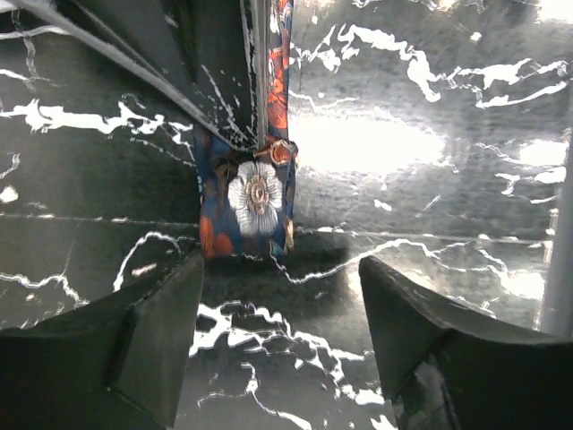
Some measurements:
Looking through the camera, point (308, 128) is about 15.6 centimetres away.
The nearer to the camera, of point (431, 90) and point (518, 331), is point (518, 331).
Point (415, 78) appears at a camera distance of 15.7 centimetres.
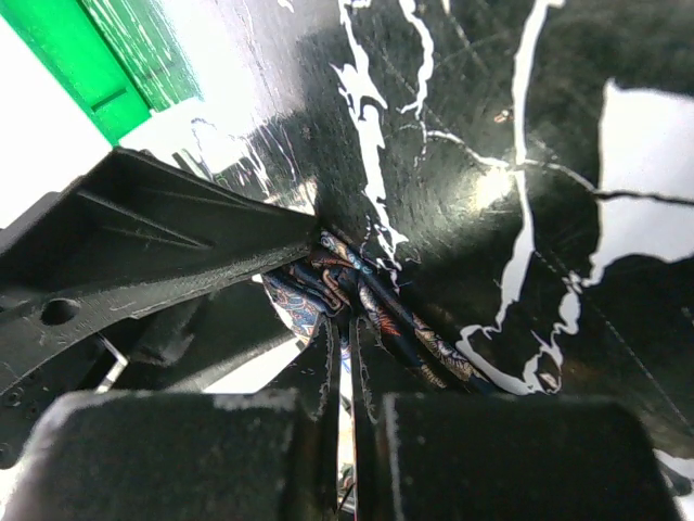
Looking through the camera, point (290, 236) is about 13.9 centimetres away.
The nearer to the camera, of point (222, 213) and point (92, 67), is point (222, 213).
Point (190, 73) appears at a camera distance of 17.7 centimetres.
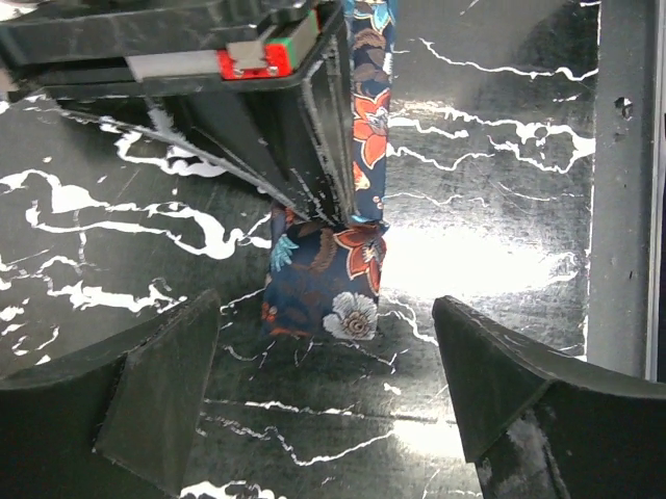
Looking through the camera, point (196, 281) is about 19.3 centimetres away.
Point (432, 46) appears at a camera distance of 20.0 centimetres.
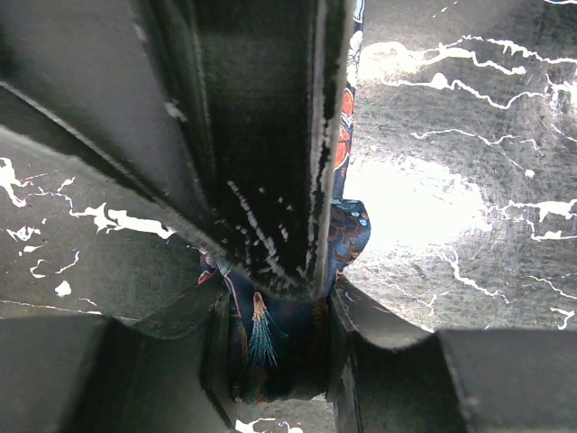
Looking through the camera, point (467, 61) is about 16.0 centimetres away.
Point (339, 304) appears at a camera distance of 9.3 centimetres.
